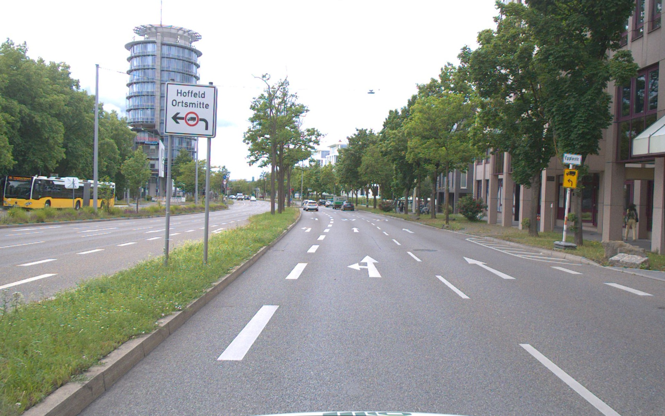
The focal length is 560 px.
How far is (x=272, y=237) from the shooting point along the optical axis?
20849 mm

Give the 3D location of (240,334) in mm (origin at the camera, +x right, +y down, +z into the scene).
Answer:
(-1166, 1478, 6692)

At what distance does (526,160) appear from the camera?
25.0 metres

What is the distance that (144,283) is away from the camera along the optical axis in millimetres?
8607

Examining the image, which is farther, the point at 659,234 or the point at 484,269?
the point at 659,234

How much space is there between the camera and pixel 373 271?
42.9 ft

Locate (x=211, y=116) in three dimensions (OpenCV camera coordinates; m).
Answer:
(-2.58, -1.72, 11.42)

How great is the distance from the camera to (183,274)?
9697 millimetres

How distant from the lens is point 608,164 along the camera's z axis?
23465 millimetres

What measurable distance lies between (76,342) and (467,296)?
627 centimetres

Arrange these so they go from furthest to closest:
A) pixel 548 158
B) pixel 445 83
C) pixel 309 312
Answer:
1. pixel 445 83
2. pixel 548 158
3. pixel 309 312

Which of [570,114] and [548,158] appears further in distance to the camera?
[548,158]

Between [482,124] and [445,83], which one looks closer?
[482,124]

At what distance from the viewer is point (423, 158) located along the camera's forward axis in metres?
44.1

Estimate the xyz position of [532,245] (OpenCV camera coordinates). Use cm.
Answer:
(678, 137, 1947)

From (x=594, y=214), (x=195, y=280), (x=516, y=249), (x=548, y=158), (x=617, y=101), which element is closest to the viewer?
(x=195, y=280)

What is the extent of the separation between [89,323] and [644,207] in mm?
27221

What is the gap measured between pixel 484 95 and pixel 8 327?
20173 millimetres

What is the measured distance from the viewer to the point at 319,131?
205 ft

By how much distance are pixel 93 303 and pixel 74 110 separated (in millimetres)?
61333

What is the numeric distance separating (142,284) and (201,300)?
1.05 metres

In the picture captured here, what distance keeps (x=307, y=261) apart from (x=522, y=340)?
8963mm

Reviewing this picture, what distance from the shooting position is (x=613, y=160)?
2309cm
